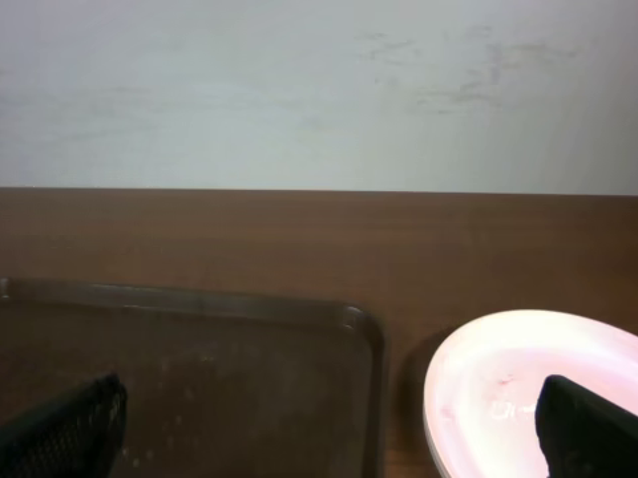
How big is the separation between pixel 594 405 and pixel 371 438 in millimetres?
222

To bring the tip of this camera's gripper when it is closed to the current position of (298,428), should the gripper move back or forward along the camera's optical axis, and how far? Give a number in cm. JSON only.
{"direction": "forward", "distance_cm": 19.0}

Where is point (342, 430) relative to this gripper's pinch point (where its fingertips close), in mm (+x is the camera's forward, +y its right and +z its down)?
(187, 13, 91)

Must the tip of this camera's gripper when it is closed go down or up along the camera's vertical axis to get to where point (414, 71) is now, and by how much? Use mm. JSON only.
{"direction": "up", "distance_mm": 249}

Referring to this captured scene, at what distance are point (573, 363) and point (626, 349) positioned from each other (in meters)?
0.04

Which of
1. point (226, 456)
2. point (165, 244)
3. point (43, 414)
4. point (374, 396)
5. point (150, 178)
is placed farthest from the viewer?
point (150, 178)

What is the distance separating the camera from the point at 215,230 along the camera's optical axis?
543 millimetres

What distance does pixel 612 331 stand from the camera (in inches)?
12.24

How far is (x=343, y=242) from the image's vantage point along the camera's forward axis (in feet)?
1.66

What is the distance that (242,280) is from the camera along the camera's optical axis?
1.451ft

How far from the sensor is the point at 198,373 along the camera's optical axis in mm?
331

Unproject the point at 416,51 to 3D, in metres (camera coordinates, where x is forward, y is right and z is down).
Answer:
(0.534, 0.122, -0.235)

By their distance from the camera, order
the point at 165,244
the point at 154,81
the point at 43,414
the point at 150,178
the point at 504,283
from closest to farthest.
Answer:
the point at 43,414, the point at 504,283, the point at 165,244, the point at 154,81, the point at 150,178

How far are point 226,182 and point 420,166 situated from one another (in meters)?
0.29

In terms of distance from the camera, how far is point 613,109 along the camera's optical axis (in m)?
0.54

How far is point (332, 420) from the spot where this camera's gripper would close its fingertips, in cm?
21.3

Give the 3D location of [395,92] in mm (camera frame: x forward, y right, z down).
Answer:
(561, 100, -192)

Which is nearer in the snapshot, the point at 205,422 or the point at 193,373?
the point at 205,422

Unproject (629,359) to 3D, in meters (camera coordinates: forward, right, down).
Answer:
(0.303, 0.223, 0.087)

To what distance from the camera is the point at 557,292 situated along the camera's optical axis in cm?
40.5

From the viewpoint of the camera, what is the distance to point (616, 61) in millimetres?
516

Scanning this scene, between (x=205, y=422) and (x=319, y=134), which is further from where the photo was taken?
(x=319, y=134)

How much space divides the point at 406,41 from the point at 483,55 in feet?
0.32

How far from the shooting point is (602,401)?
3.00 inches

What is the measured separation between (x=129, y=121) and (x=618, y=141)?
0.67 m

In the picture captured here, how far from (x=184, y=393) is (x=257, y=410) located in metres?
0.06

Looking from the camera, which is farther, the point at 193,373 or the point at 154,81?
the point at 154,81
